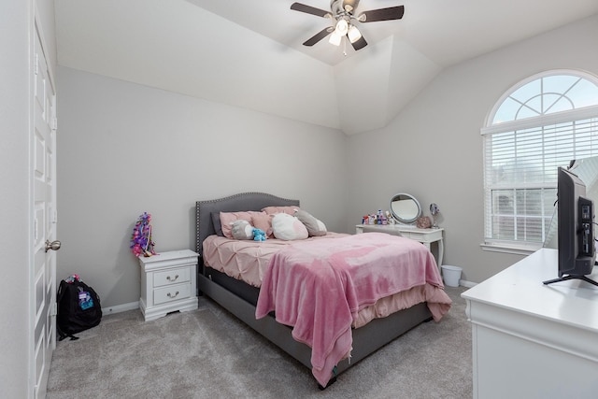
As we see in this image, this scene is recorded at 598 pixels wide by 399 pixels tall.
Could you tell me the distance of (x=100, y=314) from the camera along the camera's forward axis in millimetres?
2570

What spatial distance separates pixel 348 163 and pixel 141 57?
145 inches

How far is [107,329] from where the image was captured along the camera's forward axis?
8.15 ft

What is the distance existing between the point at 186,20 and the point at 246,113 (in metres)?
1.43

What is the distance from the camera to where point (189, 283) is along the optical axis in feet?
9.65

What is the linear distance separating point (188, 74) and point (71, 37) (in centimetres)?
107

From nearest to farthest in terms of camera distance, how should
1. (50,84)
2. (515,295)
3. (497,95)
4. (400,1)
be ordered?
(515,295)
(50,84)
(400,1)
(497,95)

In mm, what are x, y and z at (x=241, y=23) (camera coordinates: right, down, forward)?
(-625, -1909, 2885)

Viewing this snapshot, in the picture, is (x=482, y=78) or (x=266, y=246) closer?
(x=266, y=246)

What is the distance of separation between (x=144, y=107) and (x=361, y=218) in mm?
3806

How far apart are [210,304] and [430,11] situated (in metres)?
3.98

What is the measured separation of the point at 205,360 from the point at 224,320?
0.66 metres

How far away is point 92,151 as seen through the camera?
2795mm

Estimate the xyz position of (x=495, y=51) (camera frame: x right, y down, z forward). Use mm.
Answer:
(2472, -1856, 3336)

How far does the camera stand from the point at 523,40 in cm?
313

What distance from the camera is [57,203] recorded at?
261cm

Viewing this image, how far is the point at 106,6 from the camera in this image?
2398mm

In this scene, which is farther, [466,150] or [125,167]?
[466,150]

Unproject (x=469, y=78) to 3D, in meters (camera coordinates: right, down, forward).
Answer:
(2.29, -1.62, 3.56)

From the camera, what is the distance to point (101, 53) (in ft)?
8.86

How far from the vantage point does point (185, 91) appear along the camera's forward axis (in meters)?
3.35

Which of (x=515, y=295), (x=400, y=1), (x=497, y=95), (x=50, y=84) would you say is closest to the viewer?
(x=515, y=295)

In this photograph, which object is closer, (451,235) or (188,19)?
(188,19)
